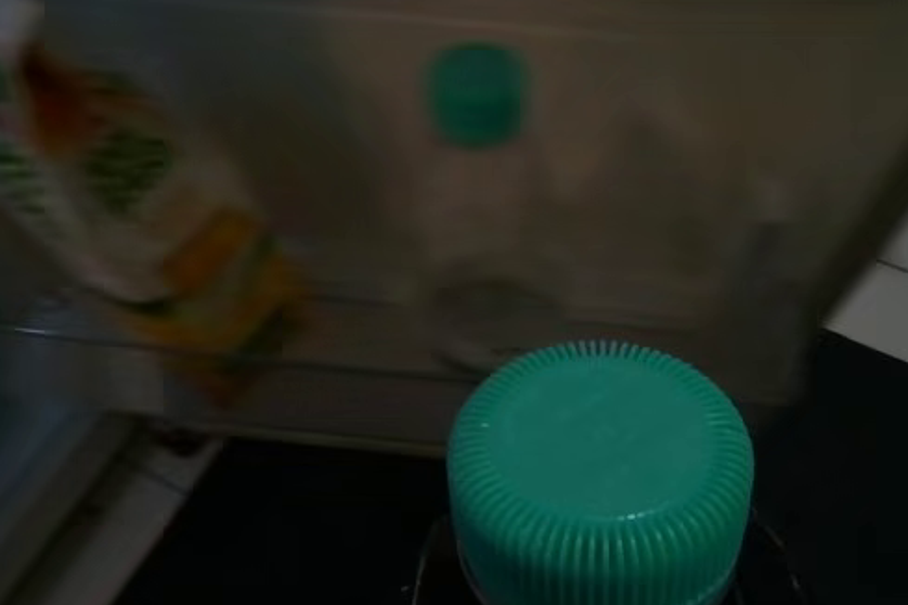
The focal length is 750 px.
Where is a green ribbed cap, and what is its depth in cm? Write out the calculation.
Pixel: (600, 464)
Edges: (452, 496), (749, 496)
Size in the image = 749 - 452 = 297 px
Physical size ≈ 2.8 cm
Distance from the camera = focal length * physical size / size in the image = 750 * 2.8 / 297 = 7.1 cm
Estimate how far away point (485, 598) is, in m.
0.073
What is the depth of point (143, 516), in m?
0.540
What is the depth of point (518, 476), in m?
0.069
